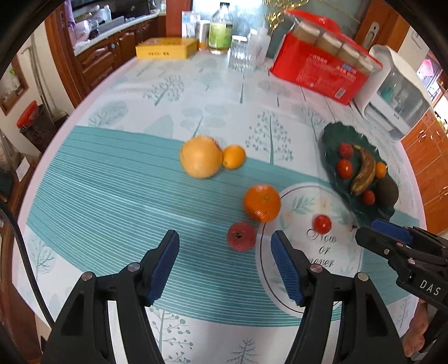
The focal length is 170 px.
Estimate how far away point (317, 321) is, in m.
0.042
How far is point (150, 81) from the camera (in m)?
0.323
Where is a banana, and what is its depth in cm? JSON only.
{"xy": [363, 180], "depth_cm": 23.2}
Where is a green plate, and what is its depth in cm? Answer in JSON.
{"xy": [336, 133], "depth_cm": 30.2}
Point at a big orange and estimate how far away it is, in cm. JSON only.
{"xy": [262, 198], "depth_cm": 19.1}
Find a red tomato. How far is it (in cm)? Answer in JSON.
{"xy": [321, 223], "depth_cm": 20.3}
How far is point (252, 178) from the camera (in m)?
0.242
